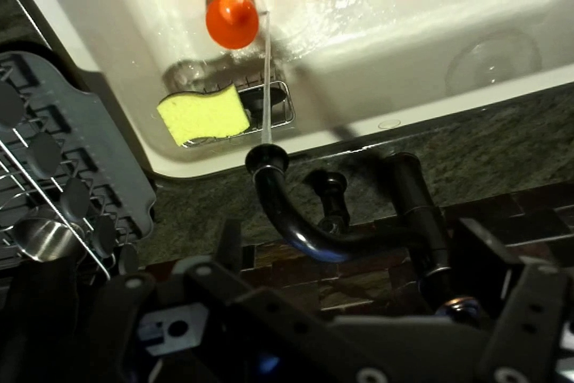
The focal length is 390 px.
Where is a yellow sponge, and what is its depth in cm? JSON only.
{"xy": [198, 115], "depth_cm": 55.6}
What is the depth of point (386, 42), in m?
0.649
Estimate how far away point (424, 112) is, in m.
0.531
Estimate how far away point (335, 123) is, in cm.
56.5
